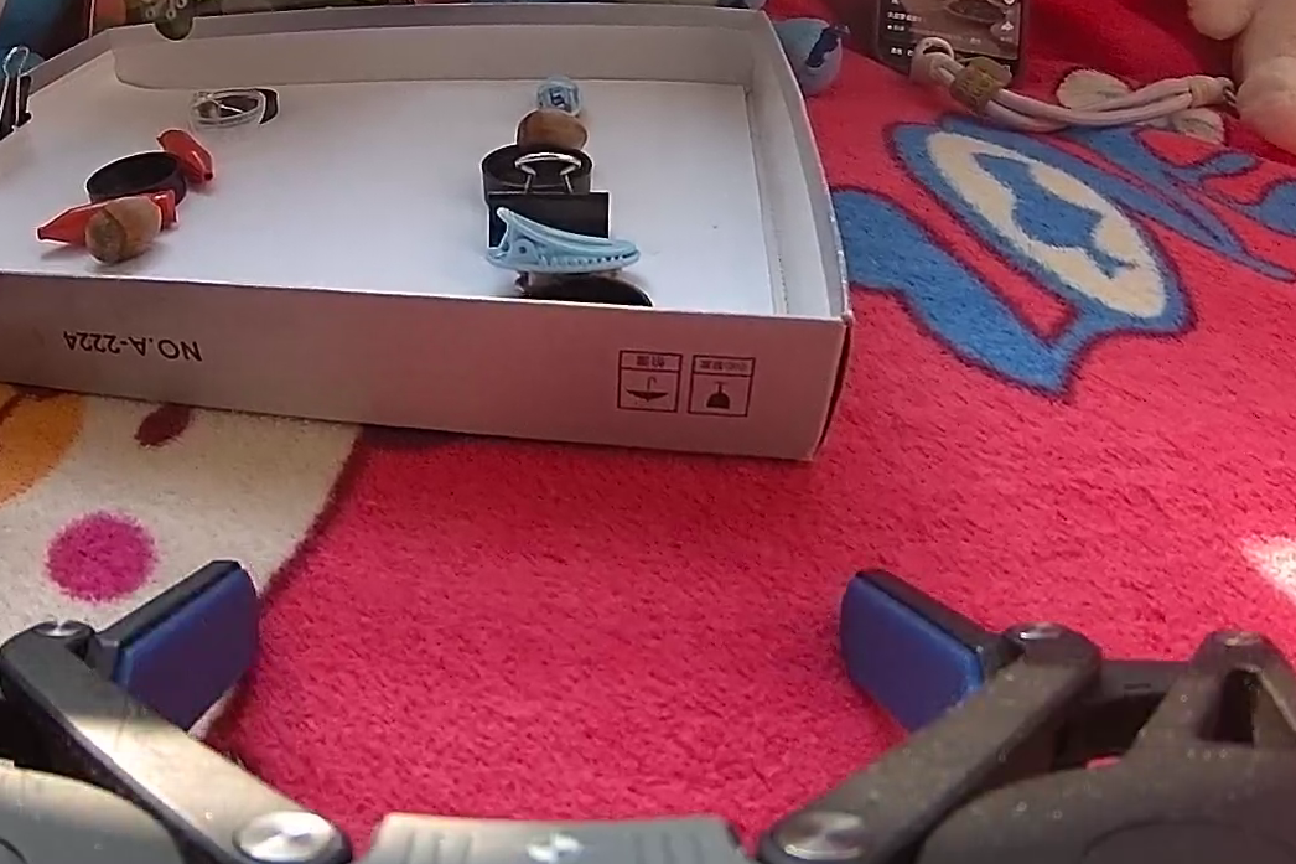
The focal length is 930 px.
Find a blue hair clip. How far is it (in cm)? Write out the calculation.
Location: (530, 251)
Edge pixels: (501, 239), (619, 270)
Apparent span = √((619 − 501)² + (270 − 239)²) = 122 px
Physical span ≈ 3.1 cm
Depth = focal length × physical span ÷ apparent span = 930 × 3.1 ÷ 122 = 23.6 cm
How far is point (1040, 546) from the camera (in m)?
0.163
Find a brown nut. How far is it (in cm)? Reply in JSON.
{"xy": [124, 228], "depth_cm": 24.5}
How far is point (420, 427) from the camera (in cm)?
19.3
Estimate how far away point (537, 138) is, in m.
0.294
